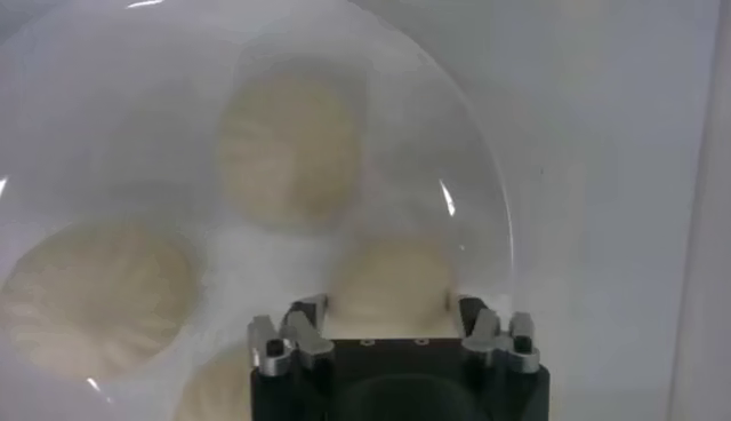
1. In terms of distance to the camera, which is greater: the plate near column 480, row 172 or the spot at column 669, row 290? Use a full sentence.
Of the plate near column 480, row 172 and the spot at column 669, row 290, the one farther from the camera is the spot at column 669, row 290.
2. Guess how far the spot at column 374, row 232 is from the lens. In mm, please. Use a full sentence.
The depth of the spot at column 374, row 232 is 254 millimetres.
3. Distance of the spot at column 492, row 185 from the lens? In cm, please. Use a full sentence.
The camera is separated from the spot at column 492, row 185 by 25.7 centimetres.
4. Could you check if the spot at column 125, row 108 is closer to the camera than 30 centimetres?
yes
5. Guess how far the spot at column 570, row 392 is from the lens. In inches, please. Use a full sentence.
From the viewpoint of this photo, the spot at column 570, row 392 is 11.4 inches away.
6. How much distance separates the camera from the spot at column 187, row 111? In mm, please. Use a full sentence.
Looking through the camera, the spot at column 187, row 111 is about 233 millimetres away.
